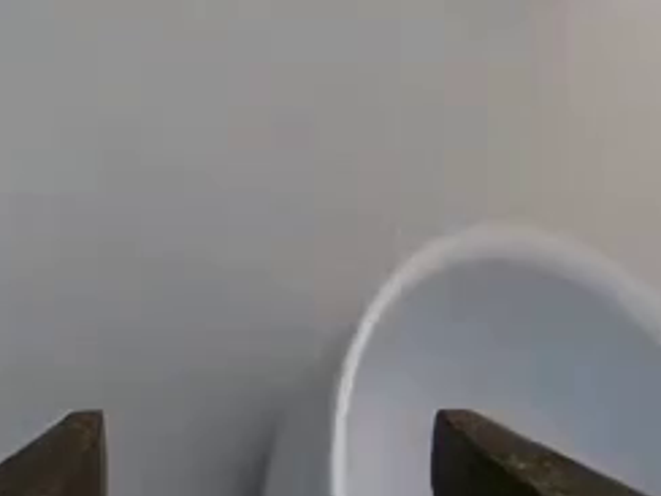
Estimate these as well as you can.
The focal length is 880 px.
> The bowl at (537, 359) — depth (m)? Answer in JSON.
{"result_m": 0.275}
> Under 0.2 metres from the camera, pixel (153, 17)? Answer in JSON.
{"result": false}
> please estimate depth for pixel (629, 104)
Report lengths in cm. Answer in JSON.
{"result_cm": 48.9}
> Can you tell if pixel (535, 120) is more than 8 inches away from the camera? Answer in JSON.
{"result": true}
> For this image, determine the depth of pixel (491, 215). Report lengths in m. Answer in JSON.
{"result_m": 0.377}
